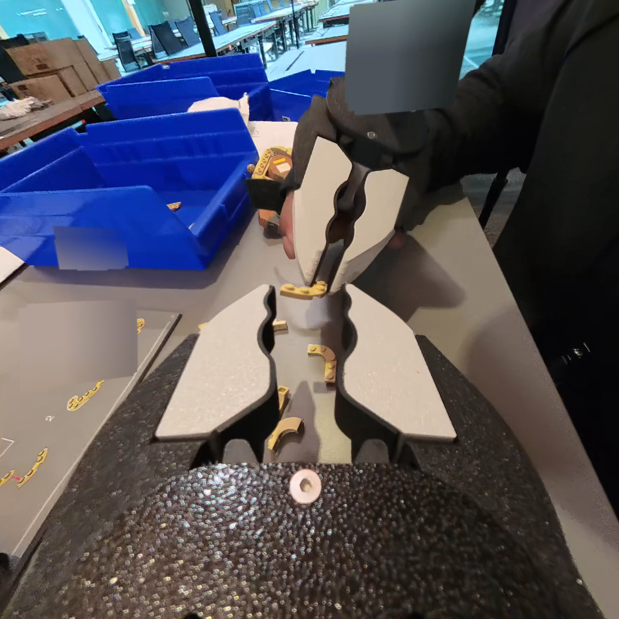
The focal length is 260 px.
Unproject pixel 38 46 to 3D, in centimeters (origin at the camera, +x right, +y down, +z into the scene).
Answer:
(-174.6, -169.2, 167.3)

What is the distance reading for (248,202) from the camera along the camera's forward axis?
0.381 metres

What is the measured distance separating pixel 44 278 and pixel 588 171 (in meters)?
0.542

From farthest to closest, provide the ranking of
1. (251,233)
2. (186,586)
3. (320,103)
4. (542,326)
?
(251,233)
(542,326)
(320,103)
(186,586)

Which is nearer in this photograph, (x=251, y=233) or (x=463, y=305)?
(x=463, y=305)

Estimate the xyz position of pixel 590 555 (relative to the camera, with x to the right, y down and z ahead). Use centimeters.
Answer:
(13.2, 11.6, 12.2)

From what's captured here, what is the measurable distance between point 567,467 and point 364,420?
0.527 feet

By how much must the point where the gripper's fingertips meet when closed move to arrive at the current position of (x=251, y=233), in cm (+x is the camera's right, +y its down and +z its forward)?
(-7.3, -8.5, 18.8)

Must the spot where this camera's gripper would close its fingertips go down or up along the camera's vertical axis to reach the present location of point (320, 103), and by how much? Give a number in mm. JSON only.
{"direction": "up", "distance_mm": 122}

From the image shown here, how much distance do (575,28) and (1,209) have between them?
1.728 ft

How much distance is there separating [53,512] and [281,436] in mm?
144

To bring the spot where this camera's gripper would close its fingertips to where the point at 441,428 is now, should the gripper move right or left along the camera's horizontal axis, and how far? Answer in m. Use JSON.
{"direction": "right", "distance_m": 0.033}

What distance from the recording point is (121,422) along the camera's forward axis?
64 mm

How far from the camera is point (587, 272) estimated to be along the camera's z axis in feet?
0.539

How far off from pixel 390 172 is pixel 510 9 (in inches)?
30.23

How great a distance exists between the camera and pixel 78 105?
160.2 centimetres

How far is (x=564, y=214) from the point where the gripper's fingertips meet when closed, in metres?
0.196

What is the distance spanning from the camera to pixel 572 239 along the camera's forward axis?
17.7cm

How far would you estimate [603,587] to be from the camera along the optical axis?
11.6 cm

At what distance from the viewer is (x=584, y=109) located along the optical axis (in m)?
0.177

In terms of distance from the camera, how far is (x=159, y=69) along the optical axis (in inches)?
25.02

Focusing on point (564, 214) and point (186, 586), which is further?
point (564, 214)

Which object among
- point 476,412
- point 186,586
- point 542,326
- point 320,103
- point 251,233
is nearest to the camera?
point 186,586

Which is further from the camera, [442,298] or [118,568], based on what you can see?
[442,298]

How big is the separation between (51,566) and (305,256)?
0.442 feet

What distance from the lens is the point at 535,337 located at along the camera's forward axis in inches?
8.13

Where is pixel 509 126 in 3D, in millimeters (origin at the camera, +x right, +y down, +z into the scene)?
(207, -190, 269)
